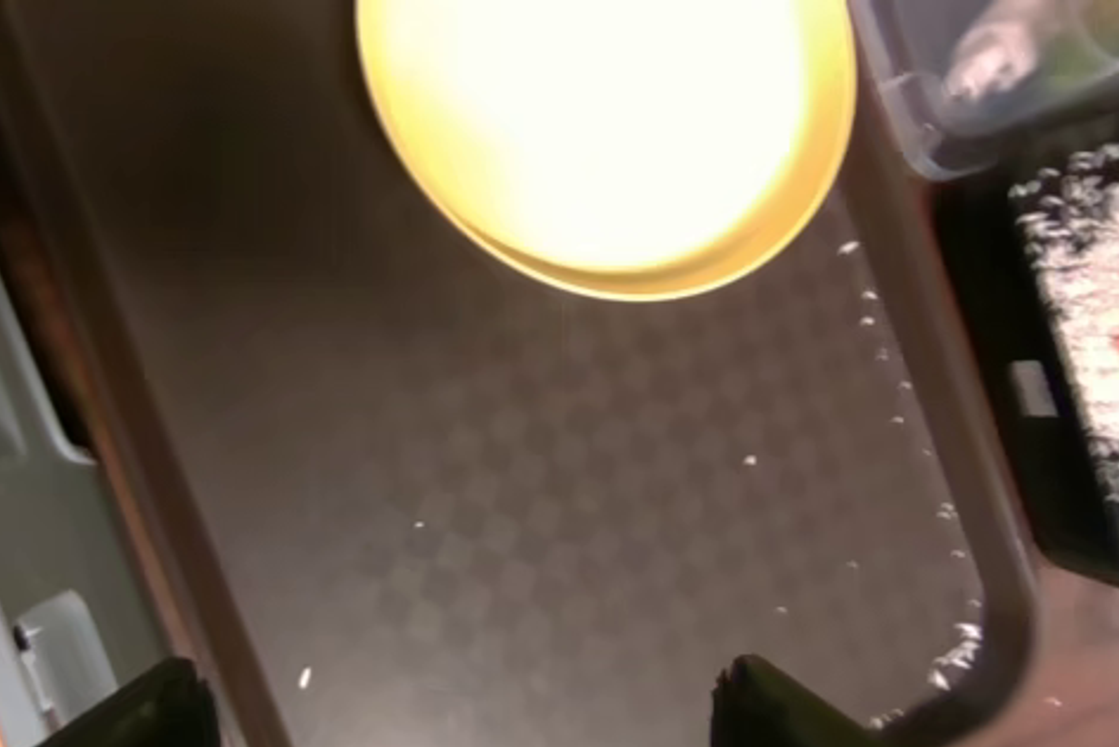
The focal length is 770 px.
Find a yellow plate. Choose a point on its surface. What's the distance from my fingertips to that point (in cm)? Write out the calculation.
Where the fingertips would meet: pixel (446, 700), depth: about 9.5 cm
Yellow plate: pixel (619, 129), depth: about 28.4 cm
Ahead = object depth - fingertip depth = 28.4 - 9.5 = 18.9 cm
Right of the fingertips: about 6.2 cm
Down from the fingertips: about -14.4 cm
Total distance = sqrt(ahead^2 + right^2 + down^2) = sqrt(18.9^2 + 6.2^2 + (-14.4)^2) = 24.6 cm
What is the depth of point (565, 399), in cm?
27.8
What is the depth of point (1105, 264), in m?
0.327
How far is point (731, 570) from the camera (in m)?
0.289
